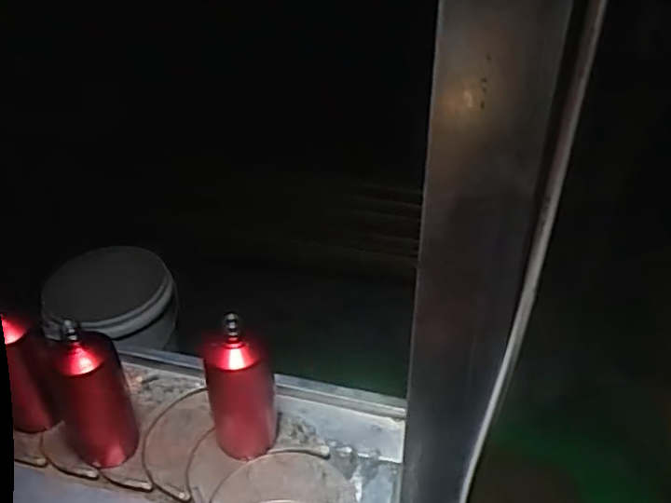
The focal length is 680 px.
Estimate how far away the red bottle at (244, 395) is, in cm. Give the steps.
Edges: (227, 313), (254, 459)
Real size: about 19.0 cm
Apparent size = sqrt((254 - 227)^2 + (459 - 313)^2) = 148 px
Depth = focal length * real size / apparent size = 680 * 19.0 / 148 = 87.3 cm
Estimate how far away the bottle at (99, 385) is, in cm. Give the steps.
Edges: (70, 320), (107, 468)
Real size: about 19.0 cm
Apparent size = sqrt((107 - 70)^2 + (468 - 320)^2) = 153 px
Depth = focal length * real size / apparent size = 680 * 19.0 / 153 = 84.4 cm
